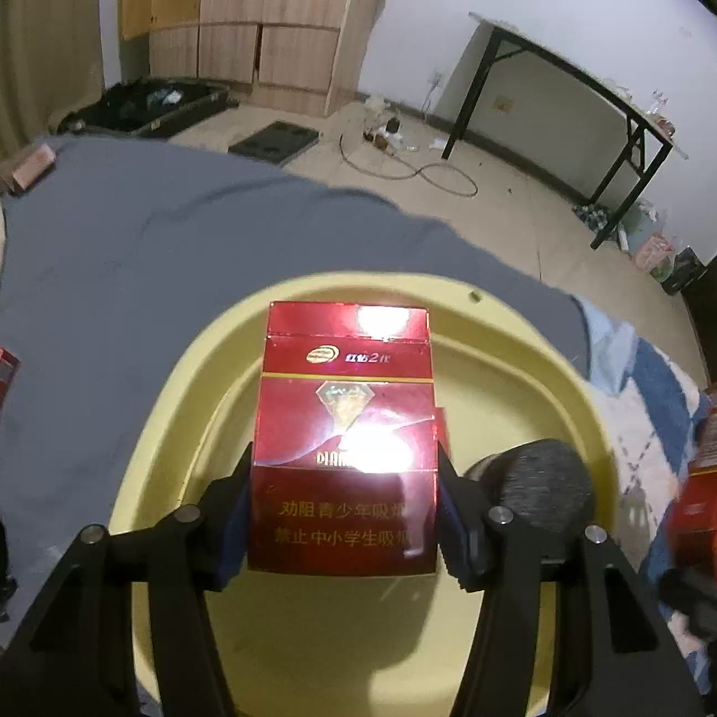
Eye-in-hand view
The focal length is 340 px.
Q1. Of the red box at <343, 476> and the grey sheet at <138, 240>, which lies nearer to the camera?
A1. red box

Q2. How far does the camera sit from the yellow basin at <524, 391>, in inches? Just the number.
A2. 6.8

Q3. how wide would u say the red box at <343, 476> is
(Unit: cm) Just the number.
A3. 5.4

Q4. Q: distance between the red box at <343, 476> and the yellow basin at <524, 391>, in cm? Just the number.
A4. 13.1

